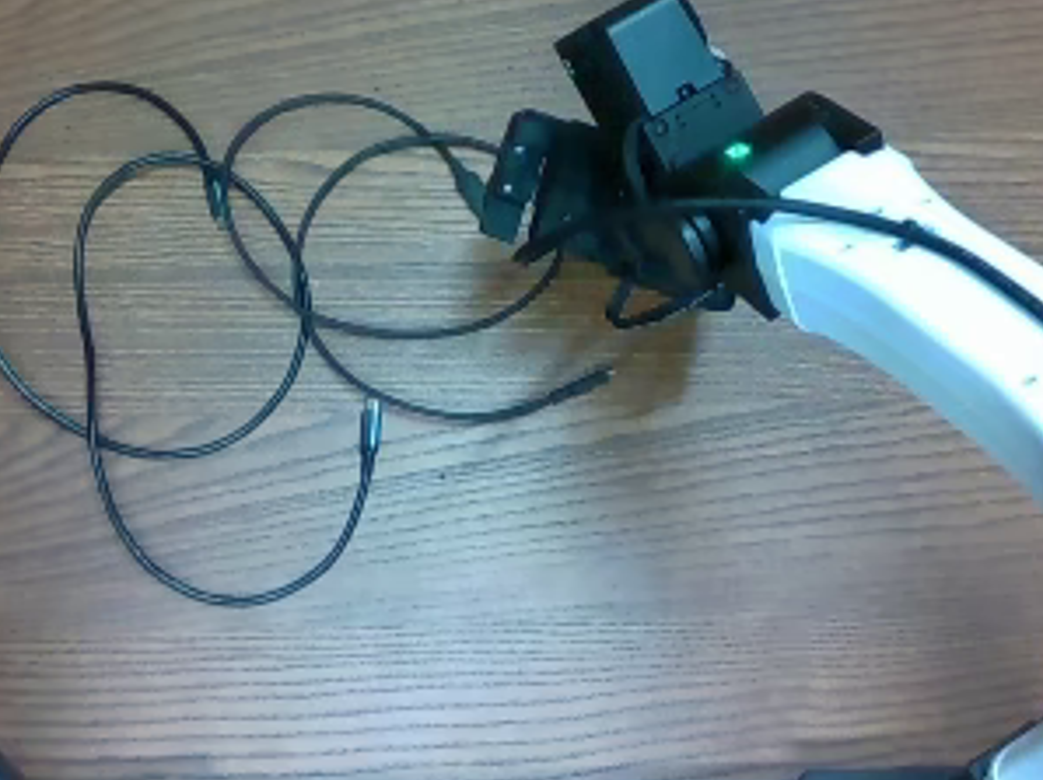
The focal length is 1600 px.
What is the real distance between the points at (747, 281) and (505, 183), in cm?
20.0
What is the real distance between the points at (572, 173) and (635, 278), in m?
0.062
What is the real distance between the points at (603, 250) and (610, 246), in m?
0.012
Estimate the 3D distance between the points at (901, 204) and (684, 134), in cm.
12.3
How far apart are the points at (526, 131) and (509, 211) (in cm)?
4.2
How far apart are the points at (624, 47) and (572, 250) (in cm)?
14.8
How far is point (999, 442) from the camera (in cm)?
52.0
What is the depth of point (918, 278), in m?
0.545
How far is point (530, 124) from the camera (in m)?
0.813
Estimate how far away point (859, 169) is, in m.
0.599
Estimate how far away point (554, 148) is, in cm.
79.7
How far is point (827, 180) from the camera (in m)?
0.600
